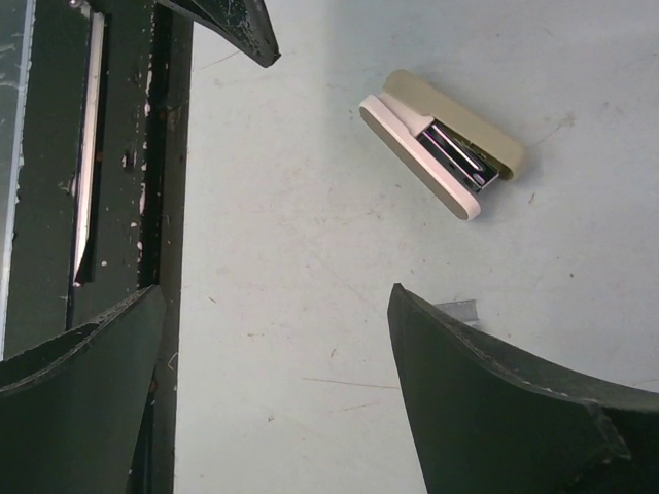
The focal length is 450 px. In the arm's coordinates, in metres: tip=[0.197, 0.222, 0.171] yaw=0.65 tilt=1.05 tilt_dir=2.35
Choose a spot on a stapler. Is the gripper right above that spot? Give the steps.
Stapler: at (452, 148)
Going straight down, the gripper lands at: (328, 304)
Gap right in the picture ≈ 0.083 m
Gap up in the picture ≈ 0.096 m
Picture right, in the arm's axes = (cos(yaw), sin(yaw)) = (cos(0.65), sin(0.65)) = (0.796, 0.605)
Picture up, in the arm's axes = (-sin(yaw), cos(yaw)) = (-0.605, 0.796)
Move = gap right × picture right + gap up × picture up = 0.083 × (0.796, 0.605) + 0.096 × (-0.605, 0.796) = (0.008, 0.127) m
Target = tip + move = (0.197, 0.222) + (0.008, 0.127) = (0.205, 0.349) m
Distance to move = √(0.008² + 0.127²) = 0.127 m
Lined up (within 0.02 m)? 0.127 ≥ 0.02, so no
